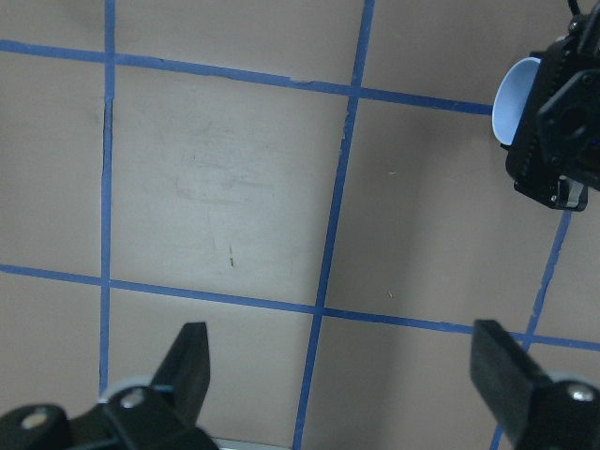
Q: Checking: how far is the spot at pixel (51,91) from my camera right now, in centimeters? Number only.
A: 42.9
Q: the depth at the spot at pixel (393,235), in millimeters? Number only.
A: 463
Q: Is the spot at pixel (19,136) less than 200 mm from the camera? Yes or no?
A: No.
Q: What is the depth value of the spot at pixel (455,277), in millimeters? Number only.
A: 475
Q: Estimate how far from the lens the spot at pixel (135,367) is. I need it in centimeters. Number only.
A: 51.4
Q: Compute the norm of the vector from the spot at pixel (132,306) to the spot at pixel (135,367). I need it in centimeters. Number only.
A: 7.9
